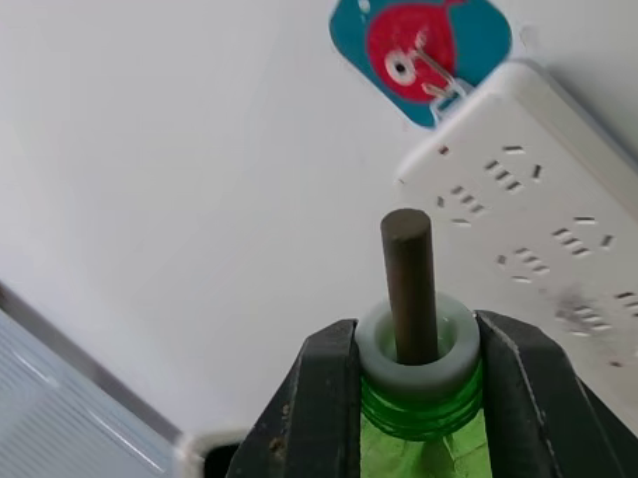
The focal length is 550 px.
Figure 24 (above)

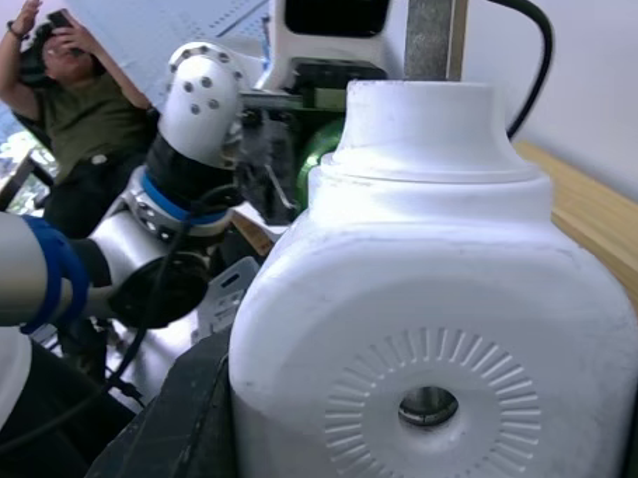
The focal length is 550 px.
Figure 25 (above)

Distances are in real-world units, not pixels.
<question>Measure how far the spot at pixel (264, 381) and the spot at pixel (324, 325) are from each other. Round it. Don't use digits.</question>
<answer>One centimetre</answer>
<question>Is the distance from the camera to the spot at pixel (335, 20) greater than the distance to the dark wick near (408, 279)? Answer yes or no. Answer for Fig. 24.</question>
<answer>Yes</answer>
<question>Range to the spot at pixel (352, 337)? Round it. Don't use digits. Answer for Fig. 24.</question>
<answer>Nine centimetres</answer>
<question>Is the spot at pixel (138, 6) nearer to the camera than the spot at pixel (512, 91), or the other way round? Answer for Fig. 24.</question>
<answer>The spot at pixel (512, 91)</answer>
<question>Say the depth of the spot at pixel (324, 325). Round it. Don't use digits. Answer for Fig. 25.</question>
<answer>Seven centimetres</answer>
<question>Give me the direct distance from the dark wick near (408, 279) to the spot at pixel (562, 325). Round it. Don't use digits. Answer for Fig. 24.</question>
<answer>Nineteen centimetres</answer>
